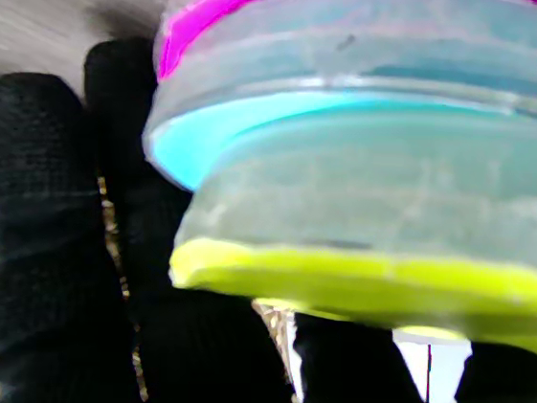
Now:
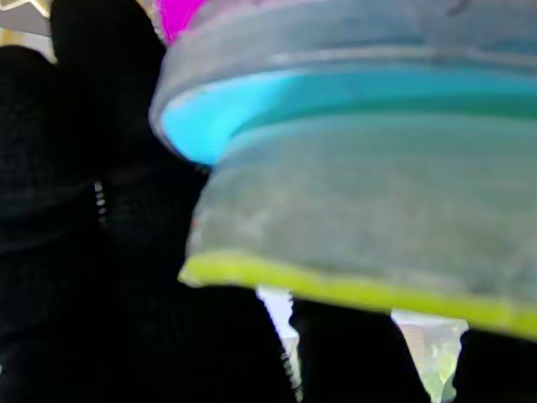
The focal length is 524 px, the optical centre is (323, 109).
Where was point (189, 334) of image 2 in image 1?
moved
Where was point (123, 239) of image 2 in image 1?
moved
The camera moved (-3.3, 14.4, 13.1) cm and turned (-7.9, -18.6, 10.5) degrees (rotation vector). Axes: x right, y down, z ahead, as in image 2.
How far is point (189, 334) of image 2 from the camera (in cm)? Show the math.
In image 1: it moved, so can't triangulate
Depth by eye ≈ 8.2 cm
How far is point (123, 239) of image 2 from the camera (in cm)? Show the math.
In image 1: it moved, so can't triangulate
Depth by eye ≈ 8.8 cm
